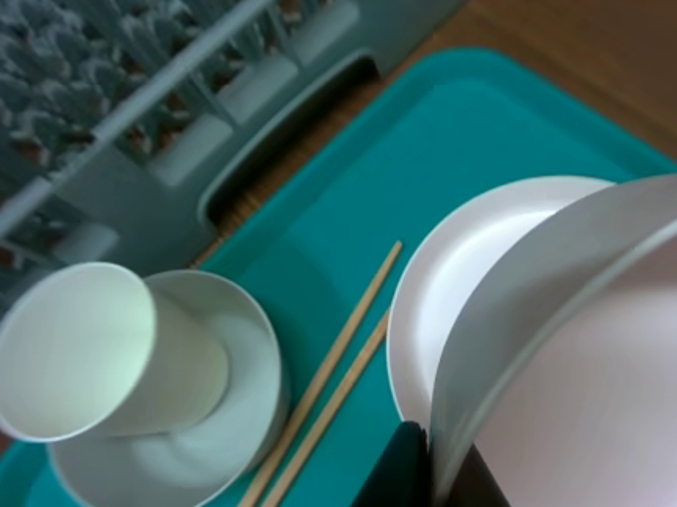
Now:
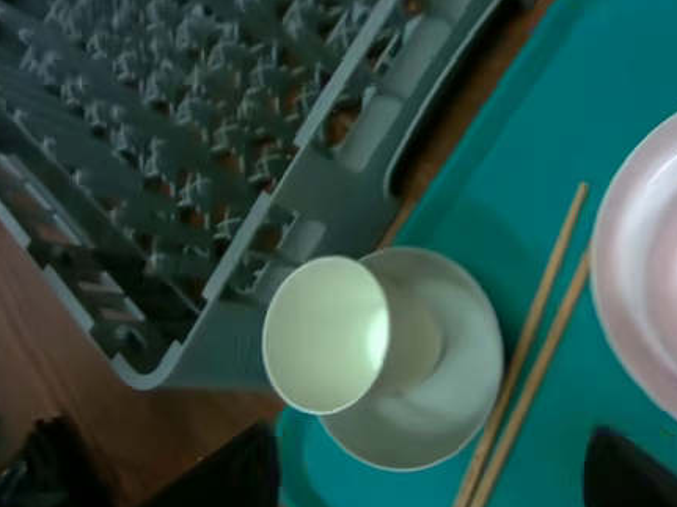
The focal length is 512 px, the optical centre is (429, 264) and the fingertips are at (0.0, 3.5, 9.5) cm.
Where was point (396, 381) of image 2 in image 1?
[160, 416]
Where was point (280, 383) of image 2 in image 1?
out of view
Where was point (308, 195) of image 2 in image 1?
[102, 196]
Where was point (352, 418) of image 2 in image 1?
[94, 457]
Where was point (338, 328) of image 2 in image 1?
[94, 346]
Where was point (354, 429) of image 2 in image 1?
[92, 471]
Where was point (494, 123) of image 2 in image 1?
[328, 171]
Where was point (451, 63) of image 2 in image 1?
[294, 104]
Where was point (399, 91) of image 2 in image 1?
[232, 115]
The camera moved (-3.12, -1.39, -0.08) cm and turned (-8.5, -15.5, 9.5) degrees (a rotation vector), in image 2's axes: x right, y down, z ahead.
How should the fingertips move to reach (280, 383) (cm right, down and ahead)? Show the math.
Same point in image 1: out of view, so can't triangulate
Depth by eye ~ 25.0 cm
Right of the camera = (x - centre x) * depth / focal length = (280 - 429) * 25.0 / 512 = -7.3 cm
Down from the camera = (y - centre y) * depth / focal length = (383 - 264) * 25.0 / 512 = 5.8 cm
Offset = (right, down, depth) - fingertips = (-7.3, 5.8, 25.0) - (0.0, 3.5, 9.5) = (-7.3, 2.3, 15.5) cm
Between the fingers? no
